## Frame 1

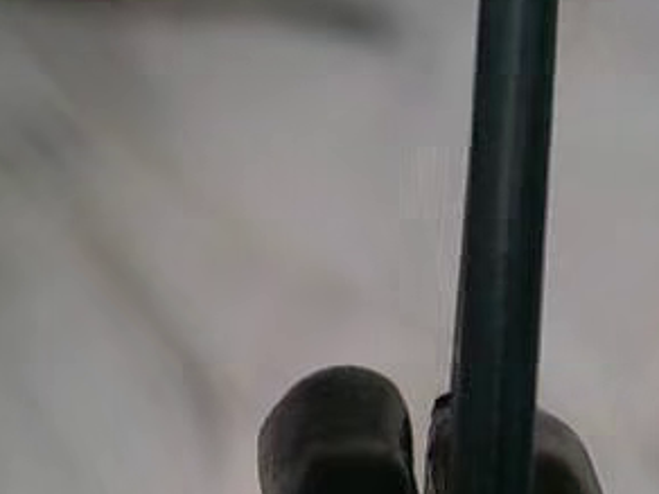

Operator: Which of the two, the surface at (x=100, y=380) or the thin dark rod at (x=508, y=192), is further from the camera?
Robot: The surface at (x=100, y=380).
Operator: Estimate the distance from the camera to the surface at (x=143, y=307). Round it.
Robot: Approximately 0.84 metres.
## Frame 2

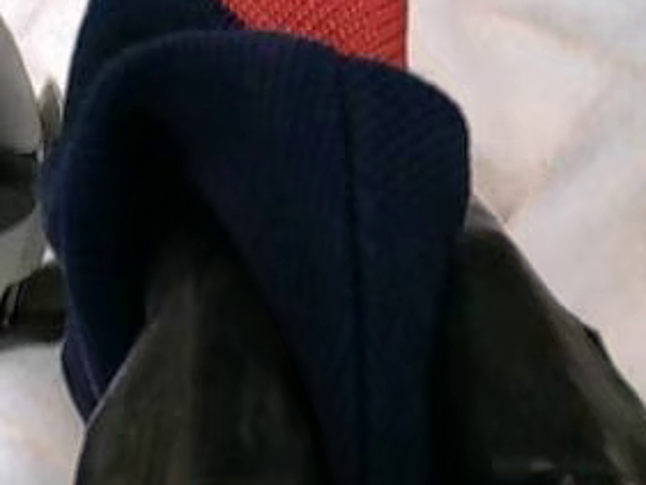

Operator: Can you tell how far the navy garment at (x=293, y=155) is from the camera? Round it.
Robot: Approximately 0.07 metres.
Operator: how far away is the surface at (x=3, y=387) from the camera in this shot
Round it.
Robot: Approximately 0.76 metres.
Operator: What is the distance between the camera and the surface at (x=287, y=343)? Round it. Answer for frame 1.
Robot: Approximately 0.79 metres.
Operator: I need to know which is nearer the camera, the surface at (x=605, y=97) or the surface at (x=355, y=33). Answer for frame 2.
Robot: The surface at (x=355, y=33).
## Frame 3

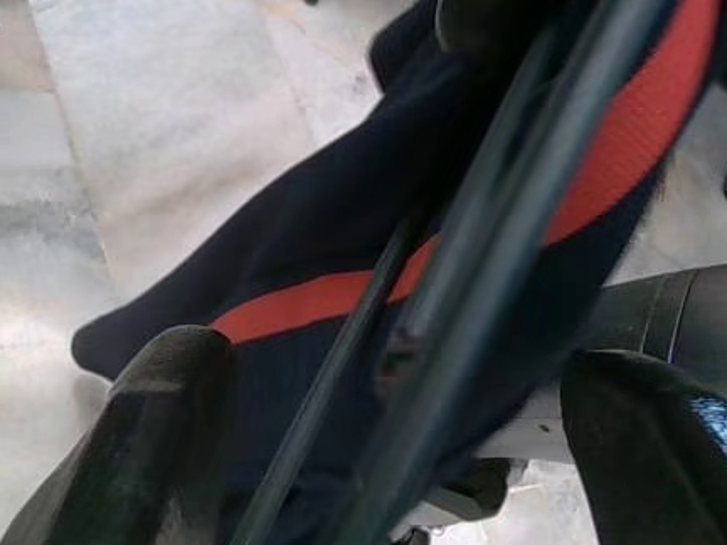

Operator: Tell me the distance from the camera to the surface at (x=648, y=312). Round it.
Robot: Approximately 0.32 metres.
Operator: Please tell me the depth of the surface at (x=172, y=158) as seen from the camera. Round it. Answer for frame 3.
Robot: Approximately 0.87 metres.
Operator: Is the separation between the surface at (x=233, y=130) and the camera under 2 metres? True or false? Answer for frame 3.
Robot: True.
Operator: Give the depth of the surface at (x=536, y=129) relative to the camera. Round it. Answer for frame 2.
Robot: Approximately 0.86 metres.
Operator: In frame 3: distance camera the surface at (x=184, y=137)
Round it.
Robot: Approximately 0.89 metres.
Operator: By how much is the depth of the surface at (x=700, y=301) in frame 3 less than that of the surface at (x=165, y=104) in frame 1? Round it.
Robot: 0.56 metres.
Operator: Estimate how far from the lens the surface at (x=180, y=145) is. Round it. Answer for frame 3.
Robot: Approximately 0.88 metres.
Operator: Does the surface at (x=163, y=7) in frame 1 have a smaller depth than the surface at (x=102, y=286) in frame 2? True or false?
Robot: False.
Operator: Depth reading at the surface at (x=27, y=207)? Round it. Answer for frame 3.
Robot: Approximately 0.78 metres.
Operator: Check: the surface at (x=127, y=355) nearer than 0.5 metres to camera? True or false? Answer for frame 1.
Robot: False.
